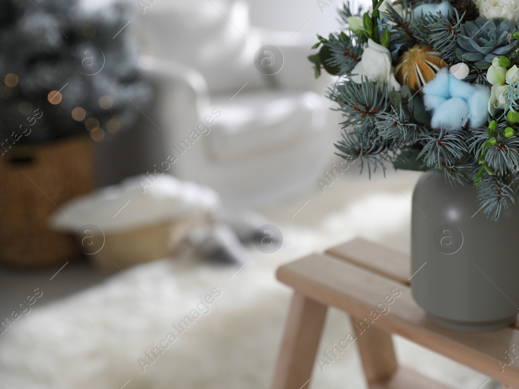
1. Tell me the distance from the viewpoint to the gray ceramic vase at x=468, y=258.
1196 millimeters
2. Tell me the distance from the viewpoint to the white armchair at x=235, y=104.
2883 millimeters
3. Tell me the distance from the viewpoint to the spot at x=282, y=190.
2954 millimeters
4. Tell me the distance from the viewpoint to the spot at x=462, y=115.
1117 millimeters
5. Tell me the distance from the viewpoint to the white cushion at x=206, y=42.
2987 millimeters
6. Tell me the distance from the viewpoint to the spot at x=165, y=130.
2599 millimeters
